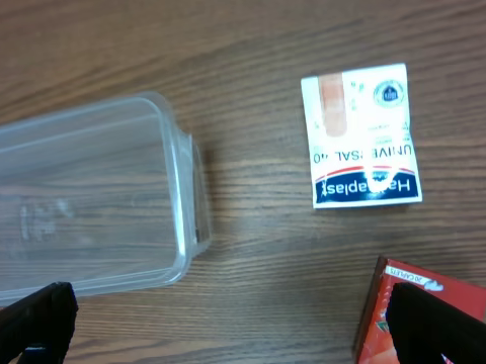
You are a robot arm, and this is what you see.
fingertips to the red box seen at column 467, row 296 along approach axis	105 mm
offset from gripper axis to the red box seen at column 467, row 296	170 mm right, then 100 mm down
